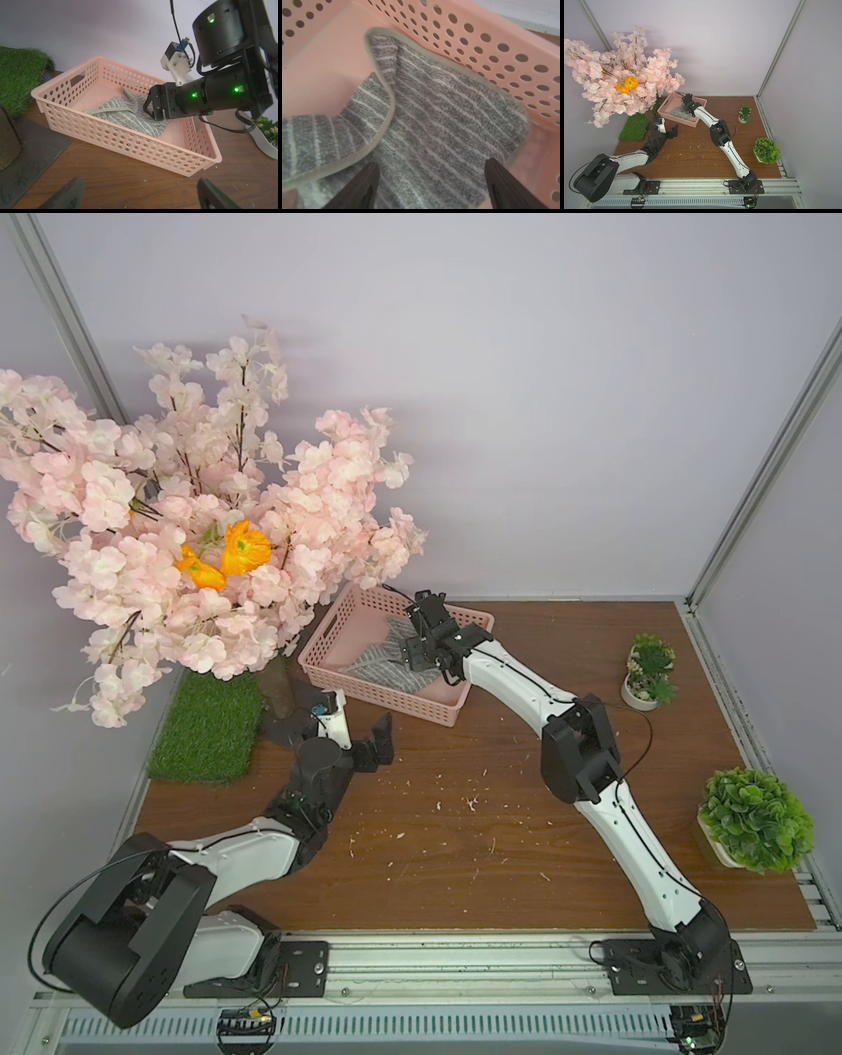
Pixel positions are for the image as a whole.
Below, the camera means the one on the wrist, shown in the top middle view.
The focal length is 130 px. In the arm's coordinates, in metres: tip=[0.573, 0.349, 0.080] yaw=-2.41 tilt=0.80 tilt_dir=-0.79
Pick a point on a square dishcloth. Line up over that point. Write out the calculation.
Square dishcloth: at (447, 107)
Spot straight below the gripper: (427, 161)
Error right in the image ≈ 0.020 m
Error up in the image ≈ 0.048 m
Image right, in the arm's axes = (cos(yaw), sin(yaw)) = (cos(-2.41), sin(-2.41)) = (-0.744, -0.668)
Image up, in the arm's axes = (-sin(yaw), cos(yaw)) = (0.668, -0.744)
Move = error right · image right + error up · image up = 0.020 · (-0.744, -0.668) + 0.048 · (0.668, -0.744) = (0.017, -0.049) m
Goal = tip + move = (0.573, 0.349) + (0.017, -0.049) = (0.590, 0.300) m
Length of the move = √(0.017² + (-0.049)²) = 0.052 m
Lined up before the move (within 0.02 m)? 0.052 ≥ 0.02, so no
